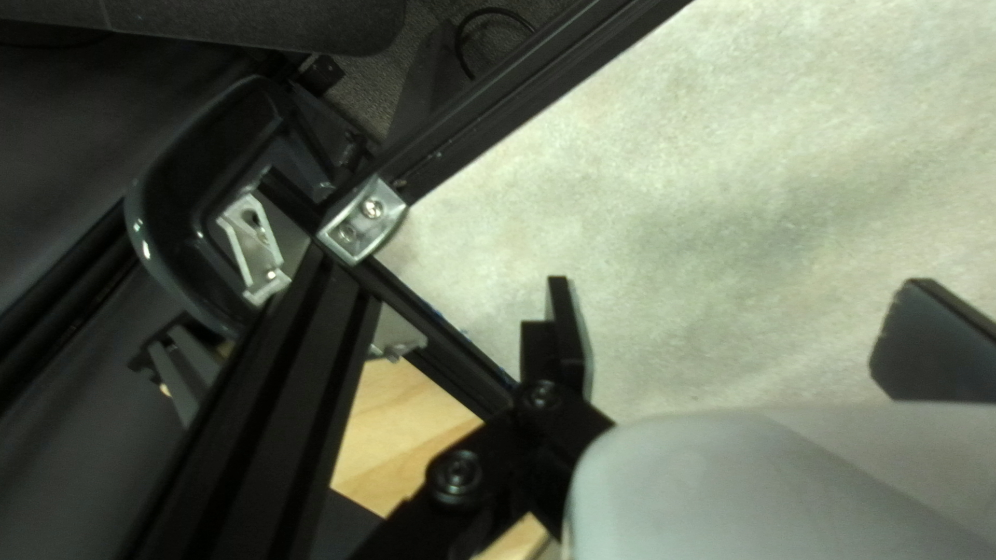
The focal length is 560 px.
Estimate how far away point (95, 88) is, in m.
0.67
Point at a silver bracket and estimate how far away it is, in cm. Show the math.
Location: (368, 217)
Edges: (332, 249), (394, 191)
Size in the image = sqrt((394 - 332)**2 + (249 - 191)**2) = 85 px
Physical size ~ 3.4 cm
Distance from the camera = focal length * physical size / size in the image = 560 * 3.4 / 85 = 22.4 cm
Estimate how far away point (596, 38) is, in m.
0.19
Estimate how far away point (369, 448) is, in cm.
33.4
